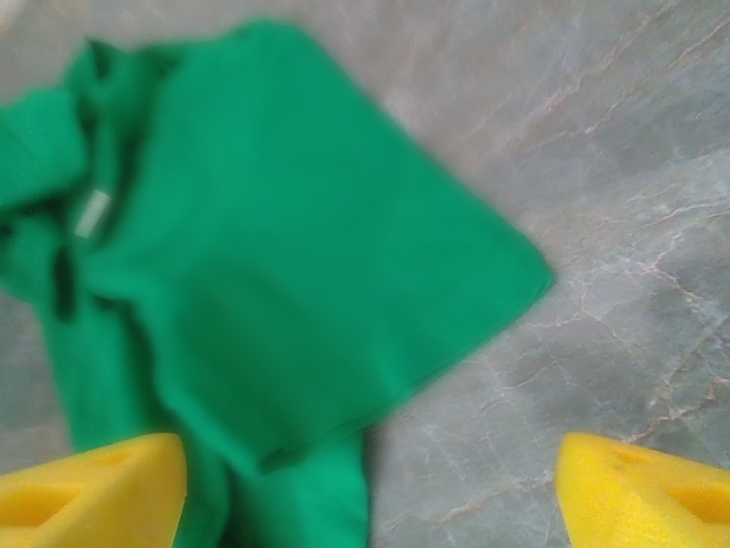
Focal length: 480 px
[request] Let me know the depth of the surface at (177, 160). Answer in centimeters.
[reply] 27.5 cm
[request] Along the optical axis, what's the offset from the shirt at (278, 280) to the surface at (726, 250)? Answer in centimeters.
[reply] -9.2 cm
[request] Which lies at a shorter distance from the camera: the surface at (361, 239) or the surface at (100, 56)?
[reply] the surface at (361, 239)
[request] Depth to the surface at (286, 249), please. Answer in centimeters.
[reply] 23.2 cm
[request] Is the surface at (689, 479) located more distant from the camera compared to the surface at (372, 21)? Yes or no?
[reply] no
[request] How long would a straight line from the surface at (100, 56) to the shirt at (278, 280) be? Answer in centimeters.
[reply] 22.3 cm
